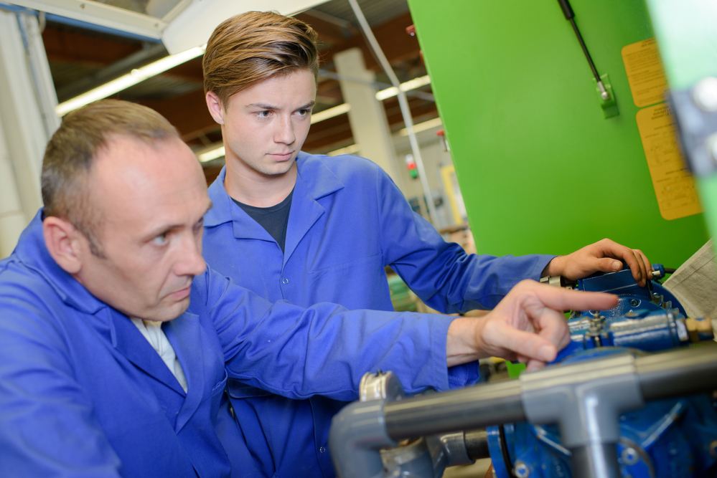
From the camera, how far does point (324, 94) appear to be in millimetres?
9250

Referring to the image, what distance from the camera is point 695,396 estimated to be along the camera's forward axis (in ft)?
2.06

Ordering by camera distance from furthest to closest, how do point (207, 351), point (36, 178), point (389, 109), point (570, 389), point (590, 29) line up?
point (389, 109) > point (36, 178) > point (590, 29) > point (207, 351) > point (570, 389)

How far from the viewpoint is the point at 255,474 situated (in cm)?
122

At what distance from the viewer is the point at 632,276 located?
1.11 metres

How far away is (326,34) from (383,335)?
6558mm

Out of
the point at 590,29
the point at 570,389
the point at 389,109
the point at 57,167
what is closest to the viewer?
the point at 570,389

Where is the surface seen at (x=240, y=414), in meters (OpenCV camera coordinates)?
(-0.29, 0.44, 1.30)

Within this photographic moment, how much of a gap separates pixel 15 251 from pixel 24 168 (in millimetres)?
1543

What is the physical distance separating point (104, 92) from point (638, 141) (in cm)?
514

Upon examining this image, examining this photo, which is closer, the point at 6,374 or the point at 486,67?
the point at 6,374

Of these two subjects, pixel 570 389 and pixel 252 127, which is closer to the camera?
pixel 570 389

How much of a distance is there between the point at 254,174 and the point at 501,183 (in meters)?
0.79

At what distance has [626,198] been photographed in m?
1.56

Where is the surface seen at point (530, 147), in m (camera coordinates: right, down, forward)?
(0.54, -0.29, 1.65)

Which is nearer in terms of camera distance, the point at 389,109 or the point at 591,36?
the point at 591,36

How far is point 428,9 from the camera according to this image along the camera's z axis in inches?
67.7

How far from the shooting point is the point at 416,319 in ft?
3.28

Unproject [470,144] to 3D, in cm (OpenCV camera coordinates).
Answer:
(37, -31, 171)

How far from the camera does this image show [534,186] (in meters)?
1.65

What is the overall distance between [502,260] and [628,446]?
71 cm

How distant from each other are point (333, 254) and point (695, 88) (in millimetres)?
1041

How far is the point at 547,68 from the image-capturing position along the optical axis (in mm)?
1600
